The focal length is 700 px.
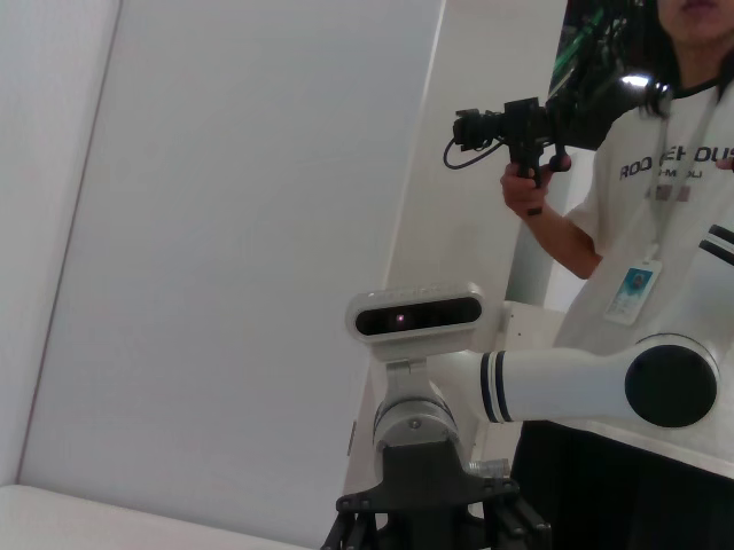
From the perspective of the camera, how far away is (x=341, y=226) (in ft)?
2.835

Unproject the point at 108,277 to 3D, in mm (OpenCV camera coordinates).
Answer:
(-305, -1, 856)

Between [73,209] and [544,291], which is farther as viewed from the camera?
[544,291]

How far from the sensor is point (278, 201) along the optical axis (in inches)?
33.97

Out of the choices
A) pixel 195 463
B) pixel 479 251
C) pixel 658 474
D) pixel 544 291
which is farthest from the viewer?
pixel 544 291

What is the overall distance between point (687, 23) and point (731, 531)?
2.264ft

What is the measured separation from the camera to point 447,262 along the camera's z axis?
1.941 m

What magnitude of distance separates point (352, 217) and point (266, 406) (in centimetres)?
25.5

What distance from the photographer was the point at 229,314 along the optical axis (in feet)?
2.810

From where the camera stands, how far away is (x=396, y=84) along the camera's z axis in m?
0.872

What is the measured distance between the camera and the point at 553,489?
1.126 m

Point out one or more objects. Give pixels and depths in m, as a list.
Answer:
- person [642, 195]: 1.053 m

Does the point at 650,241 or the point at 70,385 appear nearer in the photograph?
the point at 70,385

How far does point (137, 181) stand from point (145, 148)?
42 mm

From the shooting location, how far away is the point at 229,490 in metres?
0.847

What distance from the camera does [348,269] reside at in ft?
2.829

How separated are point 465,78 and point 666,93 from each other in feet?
3.436

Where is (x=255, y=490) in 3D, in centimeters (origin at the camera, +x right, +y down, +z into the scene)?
(-12.5, 25.7, 84.8)
